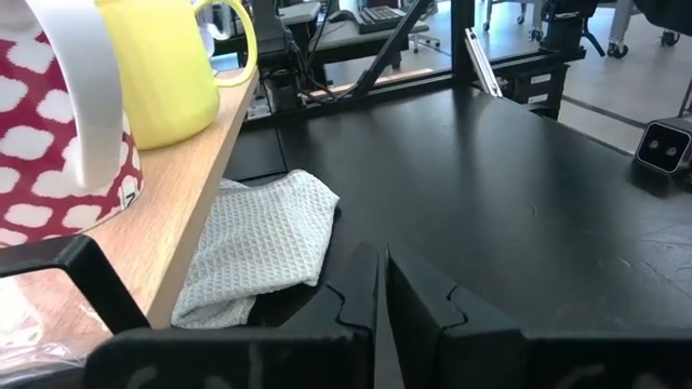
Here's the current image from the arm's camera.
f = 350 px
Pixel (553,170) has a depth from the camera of 38.9 cm.
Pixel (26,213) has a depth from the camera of 12.9 cm.
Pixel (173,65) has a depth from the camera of 20.1 cm.
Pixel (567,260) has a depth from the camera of 26.9 cm.
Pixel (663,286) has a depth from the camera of 23.9 cm.
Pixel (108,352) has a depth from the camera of 3.5 cm.
